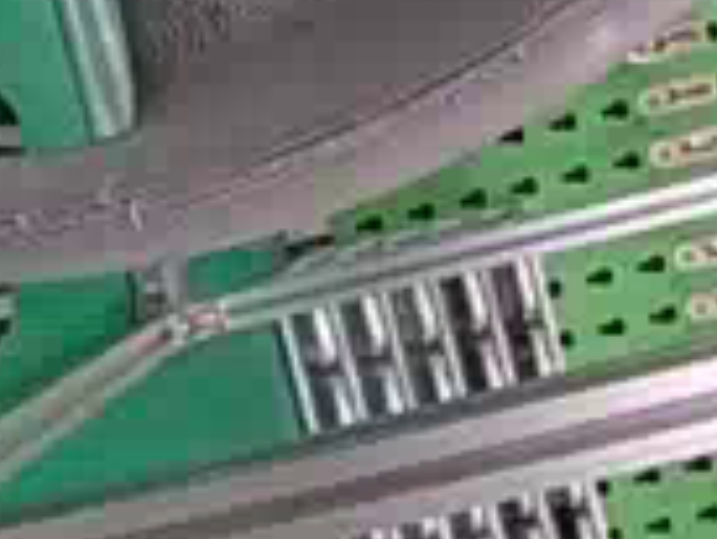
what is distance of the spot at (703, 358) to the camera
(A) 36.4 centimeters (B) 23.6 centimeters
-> (B)
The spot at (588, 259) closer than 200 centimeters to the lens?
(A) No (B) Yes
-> (B)
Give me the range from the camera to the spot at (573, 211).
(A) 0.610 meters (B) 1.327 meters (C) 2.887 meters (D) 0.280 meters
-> (A)
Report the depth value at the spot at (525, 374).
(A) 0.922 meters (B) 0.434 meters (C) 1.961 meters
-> (A)
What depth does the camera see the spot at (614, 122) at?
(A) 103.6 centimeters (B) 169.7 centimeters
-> (A)
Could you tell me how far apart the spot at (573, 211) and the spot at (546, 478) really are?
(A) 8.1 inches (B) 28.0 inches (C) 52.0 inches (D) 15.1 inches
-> (D)
